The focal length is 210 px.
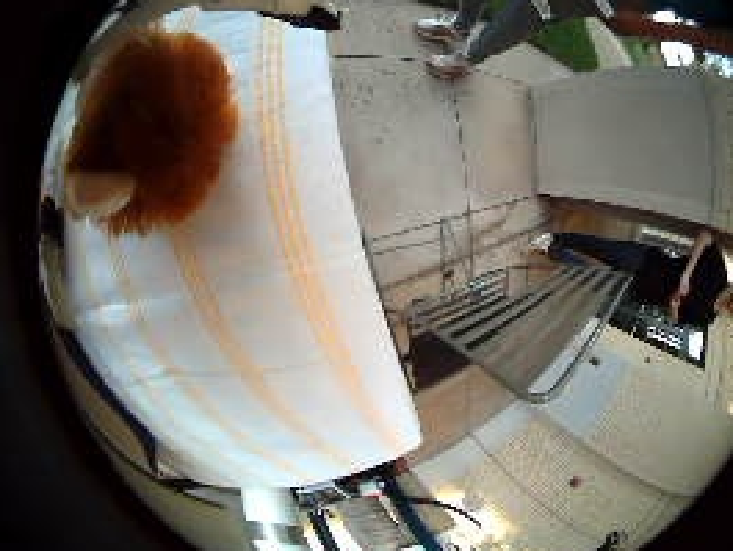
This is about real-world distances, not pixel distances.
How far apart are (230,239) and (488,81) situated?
137.5 centimetres

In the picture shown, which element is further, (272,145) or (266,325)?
(266,325)

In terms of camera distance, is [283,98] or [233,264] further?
[233,264]

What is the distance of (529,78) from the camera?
0.686 metres

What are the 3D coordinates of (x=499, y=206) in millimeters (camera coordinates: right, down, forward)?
(778, -385, 1011)

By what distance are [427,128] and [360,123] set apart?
0.311 m

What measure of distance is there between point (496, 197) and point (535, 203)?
1.465 feet

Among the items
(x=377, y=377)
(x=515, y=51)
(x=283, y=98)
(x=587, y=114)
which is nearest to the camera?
(x=283, y=98)

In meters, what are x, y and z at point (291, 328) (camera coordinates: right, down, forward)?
(-0.047, 0.033, 0.131)

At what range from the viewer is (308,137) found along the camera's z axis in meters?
0.092

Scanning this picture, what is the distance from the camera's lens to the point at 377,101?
0.668 meters

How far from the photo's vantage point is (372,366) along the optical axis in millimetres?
161

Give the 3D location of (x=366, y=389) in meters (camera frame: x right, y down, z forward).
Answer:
(-0.003, 0.095, 0.169)

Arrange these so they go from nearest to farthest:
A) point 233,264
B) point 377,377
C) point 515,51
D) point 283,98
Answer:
point 283,98
point 233,264
point 377,377
point 515,51

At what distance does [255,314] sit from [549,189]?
159.5 cm

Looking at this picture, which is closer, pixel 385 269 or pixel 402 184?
pixel 402 184

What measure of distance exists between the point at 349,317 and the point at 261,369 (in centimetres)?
7.5

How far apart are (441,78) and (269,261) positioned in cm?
112.2

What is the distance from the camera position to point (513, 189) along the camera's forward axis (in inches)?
39.07

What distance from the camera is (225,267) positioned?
0.107 meters

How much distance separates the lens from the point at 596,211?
91.3cm

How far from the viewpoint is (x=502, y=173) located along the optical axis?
928mm

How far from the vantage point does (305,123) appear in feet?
0.292
